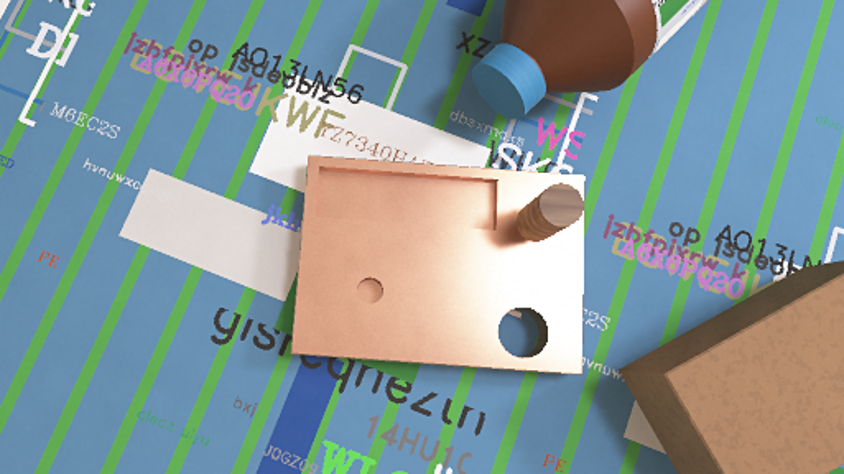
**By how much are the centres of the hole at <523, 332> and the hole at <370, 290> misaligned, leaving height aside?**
About 6.9 cm.

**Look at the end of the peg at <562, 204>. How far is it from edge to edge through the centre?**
About 1.7 cm.

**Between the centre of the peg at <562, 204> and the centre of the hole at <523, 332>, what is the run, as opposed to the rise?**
About 4.9 cm.

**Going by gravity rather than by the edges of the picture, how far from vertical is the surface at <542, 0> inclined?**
About 44 degrees.

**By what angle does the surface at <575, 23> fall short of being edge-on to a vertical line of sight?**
About 51 degrees.

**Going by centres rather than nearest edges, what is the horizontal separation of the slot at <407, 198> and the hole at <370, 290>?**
About 4.5 cm.

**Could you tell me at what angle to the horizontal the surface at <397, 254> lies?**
About 0 degrees.

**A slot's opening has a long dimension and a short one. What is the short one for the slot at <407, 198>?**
About 2.4 cm.

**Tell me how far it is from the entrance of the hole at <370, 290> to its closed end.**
About 0.9 cm.

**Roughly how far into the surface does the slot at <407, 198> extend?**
About 0.6 cm.

